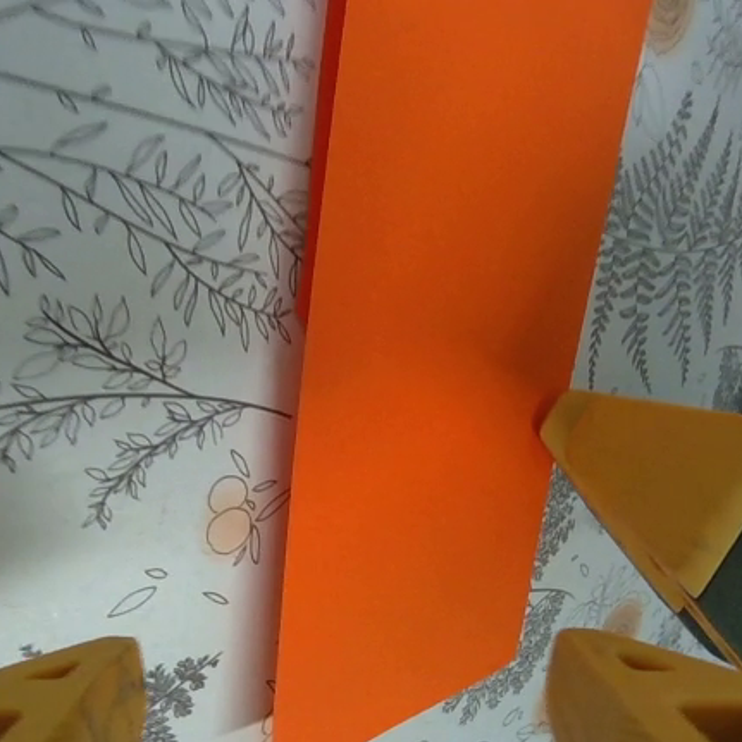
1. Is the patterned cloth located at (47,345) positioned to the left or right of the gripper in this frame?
left
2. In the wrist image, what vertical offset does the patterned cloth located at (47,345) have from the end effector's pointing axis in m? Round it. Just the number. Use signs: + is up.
0.04
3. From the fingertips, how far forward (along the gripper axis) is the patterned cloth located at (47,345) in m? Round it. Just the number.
0.03
